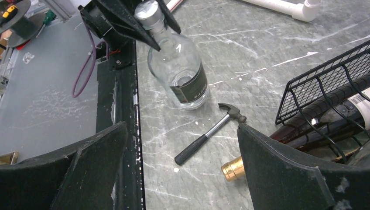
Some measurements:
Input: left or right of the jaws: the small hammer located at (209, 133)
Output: Right
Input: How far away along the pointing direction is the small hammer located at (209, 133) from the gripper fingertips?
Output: Roughly 12.3cm
